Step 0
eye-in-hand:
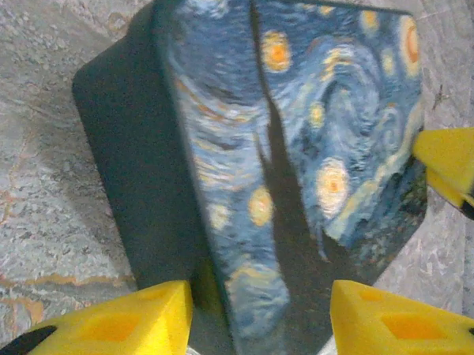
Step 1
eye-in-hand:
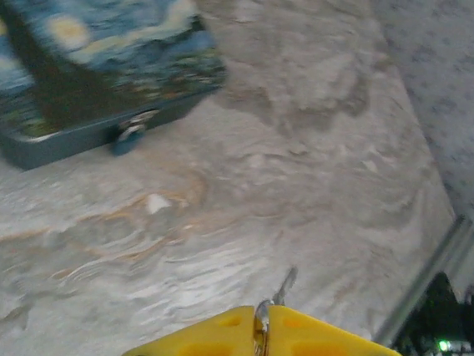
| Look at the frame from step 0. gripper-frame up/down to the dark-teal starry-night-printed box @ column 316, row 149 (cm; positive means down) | -3 |
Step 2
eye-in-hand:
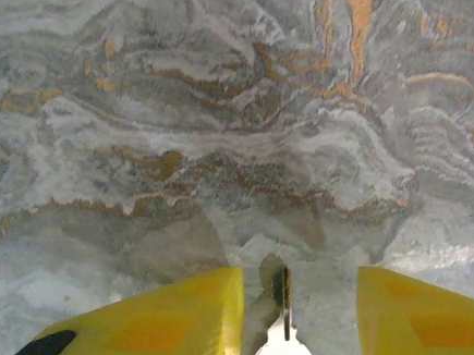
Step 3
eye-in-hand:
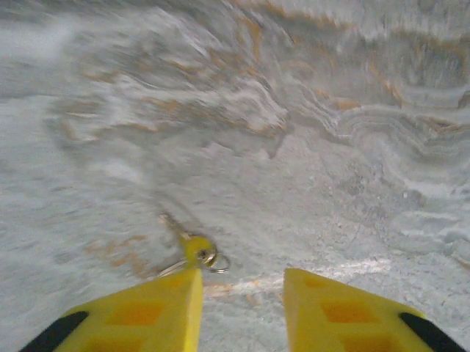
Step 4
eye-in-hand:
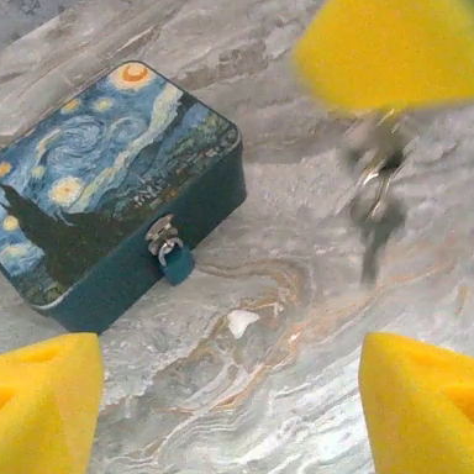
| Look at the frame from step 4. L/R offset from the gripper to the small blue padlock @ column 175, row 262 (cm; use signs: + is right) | -4 |
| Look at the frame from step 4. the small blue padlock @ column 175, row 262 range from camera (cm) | 34 |
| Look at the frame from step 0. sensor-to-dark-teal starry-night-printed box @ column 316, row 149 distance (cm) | 11 |
